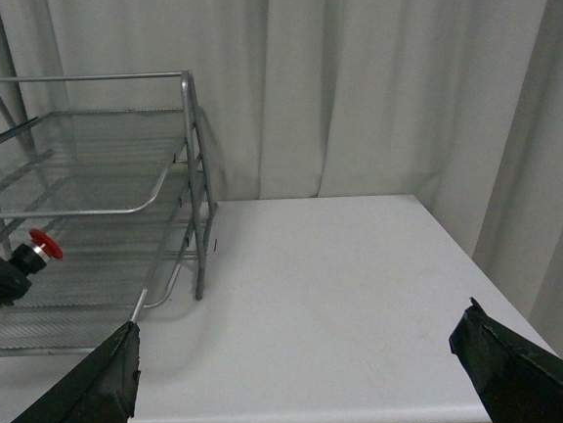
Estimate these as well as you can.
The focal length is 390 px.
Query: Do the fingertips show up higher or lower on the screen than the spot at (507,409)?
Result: higher
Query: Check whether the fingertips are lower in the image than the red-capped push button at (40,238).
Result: yes
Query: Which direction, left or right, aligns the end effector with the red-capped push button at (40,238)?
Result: left
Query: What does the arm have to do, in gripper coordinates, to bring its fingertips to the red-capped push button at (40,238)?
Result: left: 8.4 inches, then down: 4.8 inches, then forward: 9.8 inches
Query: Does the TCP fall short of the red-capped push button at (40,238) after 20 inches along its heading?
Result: no
